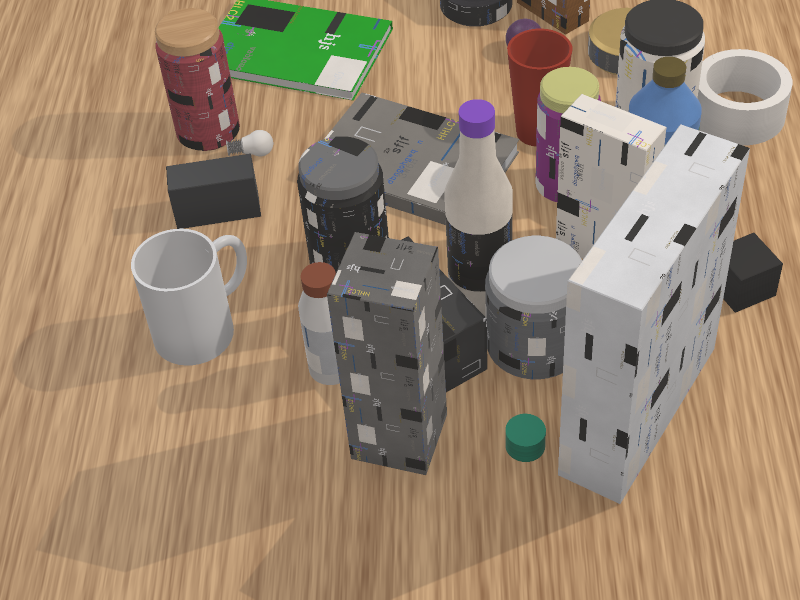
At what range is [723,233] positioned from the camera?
109.8cm

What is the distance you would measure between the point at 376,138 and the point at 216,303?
0.301 meters

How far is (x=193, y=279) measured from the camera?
129.3 cm

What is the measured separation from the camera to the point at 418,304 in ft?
3.369

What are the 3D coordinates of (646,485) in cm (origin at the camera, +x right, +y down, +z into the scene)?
(20.8, 15.7, 115.6)

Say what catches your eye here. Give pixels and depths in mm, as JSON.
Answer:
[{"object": "bottle", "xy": [318, 323], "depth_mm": 1183}, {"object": "jar", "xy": [197, 79], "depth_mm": 1390}]

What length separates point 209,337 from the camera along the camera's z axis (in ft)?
4.115

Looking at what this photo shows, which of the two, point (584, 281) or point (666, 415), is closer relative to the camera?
point (584, 281)

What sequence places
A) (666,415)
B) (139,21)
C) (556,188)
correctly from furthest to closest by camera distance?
(139,21)
(556,188)
(666,415)

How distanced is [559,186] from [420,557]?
38.0 cm

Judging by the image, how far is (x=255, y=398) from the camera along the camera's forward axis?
4.075 ft

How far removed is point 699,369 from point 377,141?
42.6 centimetres

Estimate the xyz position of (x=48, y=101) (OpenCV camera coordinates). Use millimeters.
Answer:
(-395, -223, 1540)

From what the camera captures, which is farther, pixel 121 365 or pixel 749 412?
pixel 121 365

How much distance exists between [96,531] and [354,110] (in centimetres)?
54.8

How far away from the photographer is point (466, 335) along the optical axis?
119.4 centimetres

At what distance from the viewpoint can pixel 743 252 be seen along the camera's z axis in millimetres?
1265

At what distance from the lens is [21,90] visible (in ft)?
5.105
